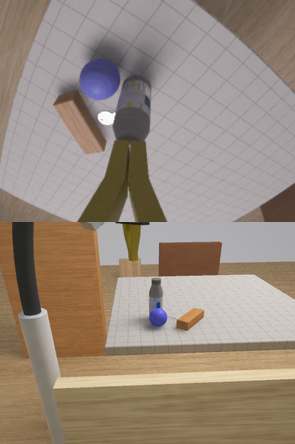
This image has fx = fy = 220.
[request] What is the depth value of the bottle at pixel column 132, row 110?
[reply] 10.2 in
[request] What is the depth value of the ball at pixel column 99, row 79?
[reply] 10.7 in
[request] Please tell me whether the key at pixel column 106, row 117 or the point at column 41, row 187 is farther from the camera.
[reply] The point at column 41, row 187
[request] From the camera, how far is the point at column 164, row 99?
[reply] 13.8 in
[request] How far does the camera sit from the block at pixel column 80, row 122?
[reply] 13.7 in
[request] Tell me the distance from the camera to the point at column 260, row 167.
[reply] 17.9 in
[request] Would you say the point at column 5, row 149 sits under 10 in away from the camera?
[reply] No
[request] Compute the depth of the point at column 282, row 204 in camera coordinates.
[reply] 68.5 in
